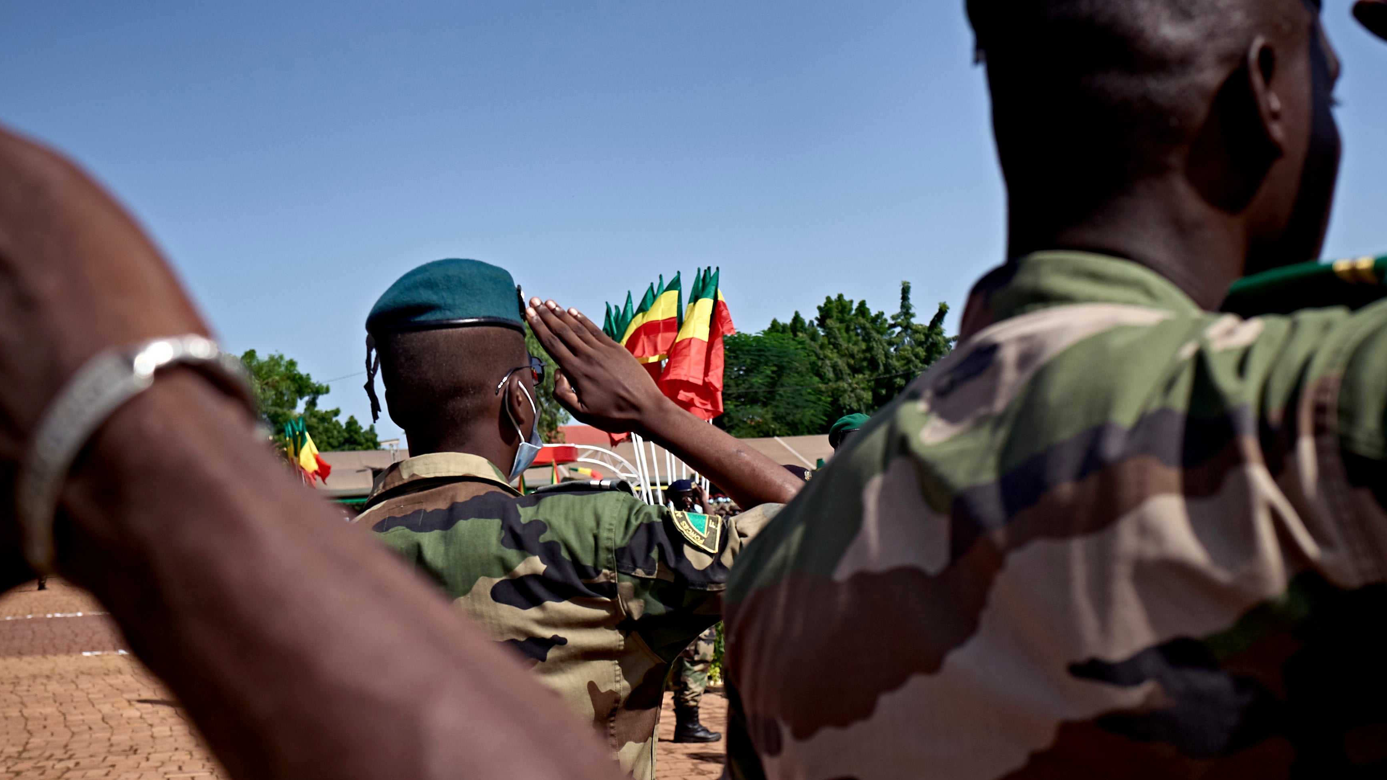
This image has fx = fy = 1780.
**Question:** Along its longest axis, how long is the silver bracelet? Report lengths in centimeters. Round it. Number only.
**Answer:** 7

